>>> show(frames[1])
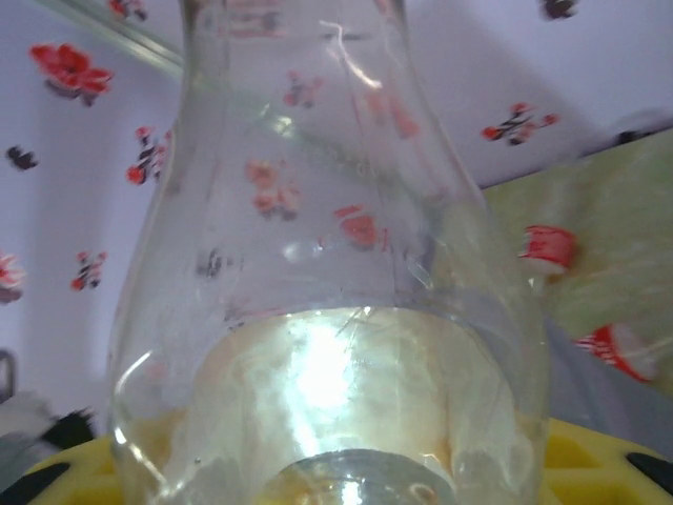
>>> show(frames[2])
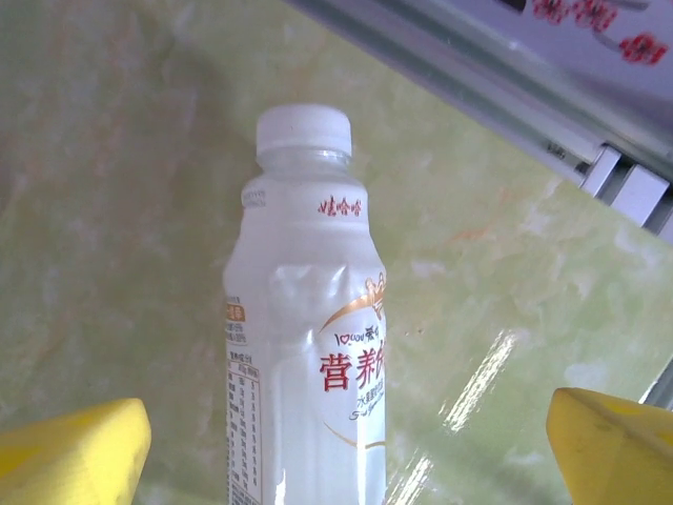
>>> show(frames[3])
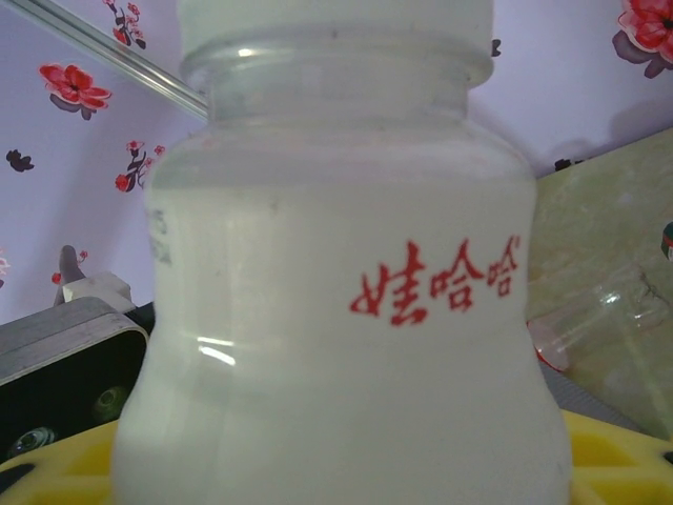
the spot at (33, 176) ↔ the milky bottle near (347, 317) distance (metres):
0.834
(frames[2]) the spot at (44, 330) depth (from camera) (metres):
0.217
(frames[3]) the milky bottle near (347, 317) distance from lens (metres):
0.056
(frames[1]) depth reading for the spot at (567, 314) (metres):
0.517
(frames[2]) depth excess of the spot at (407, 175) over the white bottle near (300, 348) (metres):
0.064
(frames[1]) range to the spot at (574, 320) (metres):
0.504
